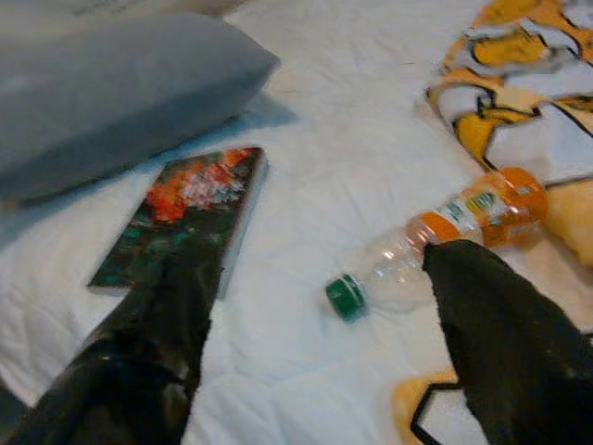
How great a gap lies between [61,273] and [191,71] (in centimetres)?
26.3

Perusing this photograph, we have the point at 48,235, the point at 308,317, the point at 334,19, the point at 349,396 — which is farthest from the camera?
the point at 334,19

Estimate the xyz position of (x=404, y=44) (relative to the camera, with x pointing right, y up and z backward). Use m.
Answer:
(0.189, 0.304, -0.641)

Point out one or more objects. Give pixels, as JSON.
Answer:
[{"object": "bottle", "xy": [435, 239]}]

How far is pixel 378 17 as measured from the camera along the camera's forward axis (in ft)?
2.50

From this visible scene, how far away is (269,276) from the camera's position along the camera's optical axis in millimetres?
328

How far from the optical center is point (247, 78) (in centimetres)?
46.6

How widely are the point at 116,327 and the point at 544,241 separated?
324 millimetres

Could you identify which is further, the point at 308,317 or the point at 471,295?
the point at 308,317

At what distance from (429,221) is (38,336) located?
0.37 metres

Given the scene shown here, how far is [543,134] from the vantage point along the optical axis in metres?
0.33

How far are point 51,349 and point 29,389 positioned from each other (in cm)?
4.1

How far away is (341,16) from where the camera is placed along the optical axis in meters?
0.80

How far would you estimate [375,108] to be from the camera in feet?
1.66

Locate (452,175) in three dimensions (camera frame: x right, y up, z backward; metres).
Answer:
(0.158, 0.047, -0.375)

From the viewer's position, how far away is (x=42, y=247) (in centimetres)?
42.2

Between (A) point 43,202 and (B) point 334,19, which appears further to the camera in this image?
(B) point 334,19

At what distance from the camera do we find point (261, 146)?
1.593 ft
